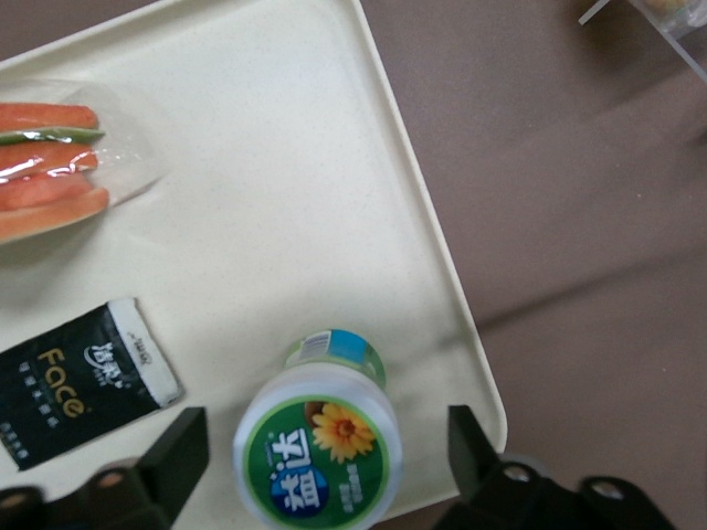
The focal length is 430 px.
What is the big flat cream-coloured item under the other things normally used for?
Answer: Carrying or holding items
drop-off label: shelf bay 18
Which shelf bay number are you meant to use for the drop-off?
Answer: Bay 18
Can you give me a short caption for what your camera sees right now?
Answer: A cream tray holding a black packet, a round green-labelled container and a clear-wrapped orange item on a brown surface.
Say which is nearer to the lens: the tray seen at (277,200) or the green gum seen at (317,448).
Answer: The green gum, by the look of it.
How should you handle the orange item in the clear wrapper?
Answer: Grip it gently, without squashing it
